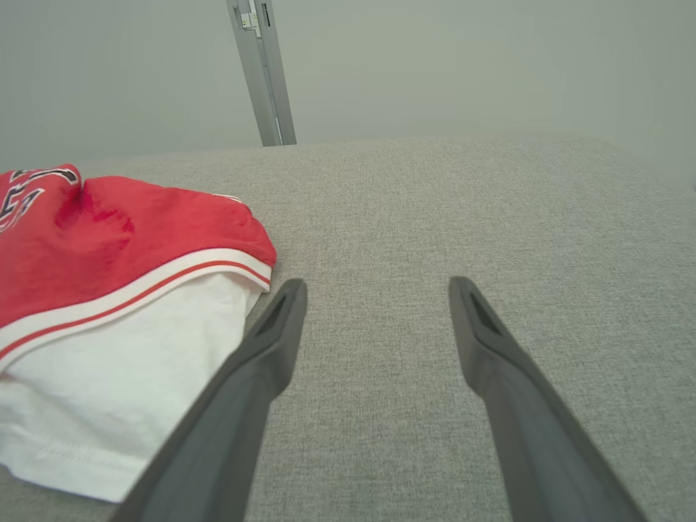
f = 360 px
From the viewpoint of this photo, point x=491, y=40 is 63.6 cm away.
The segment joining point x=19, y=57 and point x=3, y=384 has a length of 82.9 cm.
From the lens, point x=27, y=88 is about 70.3 cm away.
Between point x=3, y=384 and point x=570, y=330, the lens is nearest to point x=3, y=384.
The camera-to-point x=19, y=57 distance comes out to 66.8 cm.
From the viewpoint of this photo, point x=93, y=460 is 15.0 cm away.
